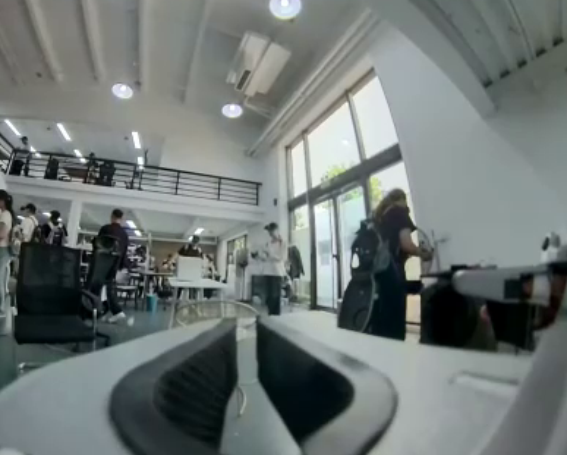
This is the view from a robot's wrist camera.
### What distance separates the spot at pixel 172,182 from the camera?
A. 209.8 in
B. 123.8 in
A

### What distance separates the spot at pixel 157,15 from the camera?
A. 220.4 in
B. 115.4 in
B

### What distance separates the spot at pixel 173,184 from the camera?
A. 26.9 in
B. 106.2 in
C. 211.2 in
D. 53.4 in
C

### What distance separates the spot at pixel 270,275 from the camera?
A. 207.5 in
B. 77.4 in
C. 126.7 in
C

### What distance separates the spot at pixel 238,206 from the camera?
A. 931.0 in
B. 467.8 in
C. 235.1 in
C

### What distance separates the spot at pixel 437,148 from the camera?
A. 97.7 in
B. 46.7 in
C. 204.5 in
A

